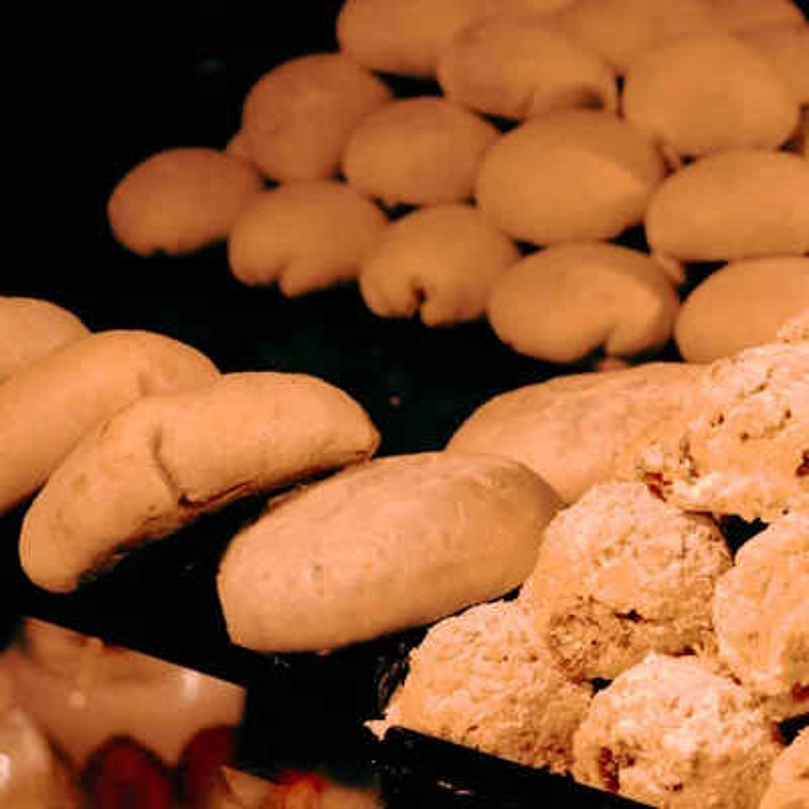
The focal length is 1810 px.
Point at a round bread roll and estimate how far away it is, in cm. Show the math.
Pixel: (183, 466)
Edge pixels: (21, 538), (348, 397)
Size in the image = sqrt((348 - 21)^2 + (538 - 397)^2) = 356 px
Physical size: about 11.0 cm
Distance from the camera = focal length * physical size / size in the image = 1810 * 11.0 / 356 = 55.9 cm
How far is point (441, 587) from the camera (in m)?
0.551
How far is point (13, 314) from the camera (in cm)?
68.3
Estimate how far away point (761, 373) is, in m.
0.462
